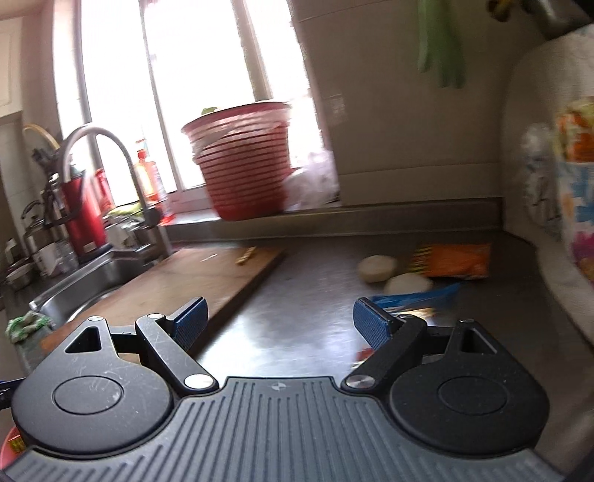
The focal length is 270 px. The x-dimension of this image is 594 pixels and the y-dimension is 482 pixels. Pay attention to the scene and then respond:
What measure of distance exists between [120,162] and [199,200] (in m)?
0.483

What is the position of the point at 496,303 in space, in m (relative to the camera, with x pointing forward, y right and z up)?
(0.224, 0.232, -0.076)

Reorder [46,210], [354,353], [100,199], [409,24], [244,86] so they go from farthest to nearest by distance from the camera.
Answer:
[100,199], [46,210], [244,86], [409,24], [354,353]

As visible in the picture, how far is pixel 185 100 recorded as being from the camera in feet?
2.461

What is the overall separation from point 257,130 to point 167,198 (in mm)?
493

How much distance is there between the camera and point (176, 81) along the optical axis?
29.03 inches

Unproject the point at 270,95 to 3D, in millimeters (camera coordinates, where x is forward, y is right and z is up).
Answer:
(657, -31, 360)

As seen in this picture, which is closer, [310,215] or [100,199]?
[310,215]

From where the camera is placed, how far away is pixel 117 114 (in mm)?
900

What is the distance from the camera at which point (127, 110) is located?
868mm

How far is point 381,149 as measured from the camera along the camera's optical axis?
1.469 ft

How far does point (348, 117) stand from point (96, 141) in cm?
113.7

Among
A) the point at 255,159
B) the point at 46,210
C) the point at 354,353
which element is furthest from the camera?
the point at 46,210

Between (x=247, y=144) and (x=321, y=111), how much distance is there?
153mm

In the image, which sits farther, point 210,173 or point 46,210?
point 46,210

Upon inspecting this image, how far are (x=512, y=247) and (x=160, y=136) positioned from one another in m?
0.980

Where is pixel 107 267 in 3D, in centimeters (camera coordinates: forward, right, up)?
(75.8, -56.5, -11.1)

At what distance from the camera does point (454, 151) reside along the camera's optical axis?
0.388 metres

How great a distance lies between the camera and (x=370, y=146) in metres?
0.453

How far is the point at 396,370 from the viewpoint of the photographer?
0.201ft

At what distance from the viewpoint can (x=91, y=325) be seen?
0.072 meters

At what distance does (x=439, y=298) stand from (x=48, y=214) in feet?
4.025

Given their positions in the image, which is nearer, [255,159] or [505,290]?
[505,290]
